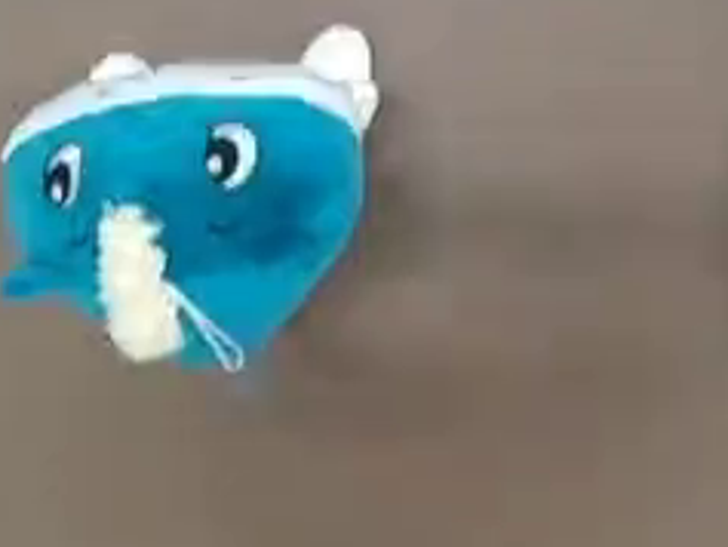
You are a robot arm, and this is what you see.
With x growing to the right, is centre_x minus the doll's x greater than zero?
Yes.
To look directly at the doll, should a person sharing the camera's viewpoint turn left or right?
Left.
